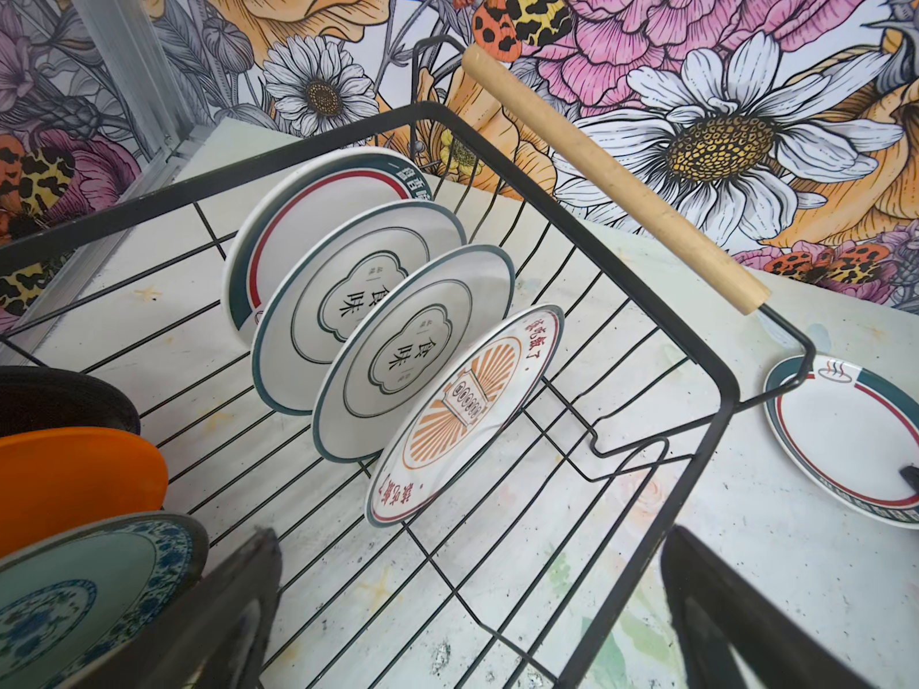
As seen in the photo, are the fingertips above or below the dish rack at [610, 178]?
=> The fingertips appear below the dish rack at [610, 178] in the photo.
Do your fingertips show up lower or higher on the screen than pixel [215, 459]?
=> The fingertips are lower in the shot.
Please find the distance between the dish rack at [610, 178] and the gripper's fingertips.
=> My estimate: 22.6 cm.
